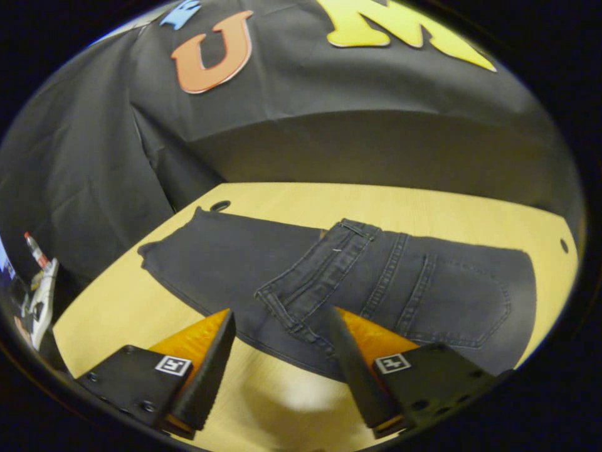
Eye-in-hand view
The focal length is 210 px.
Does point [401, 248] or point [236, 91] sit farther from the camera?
Point [236, 91]

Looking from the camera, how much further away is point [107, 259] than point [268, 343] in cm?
42.6cm

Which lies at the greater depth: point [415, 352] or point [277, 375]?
Point [277, 375]

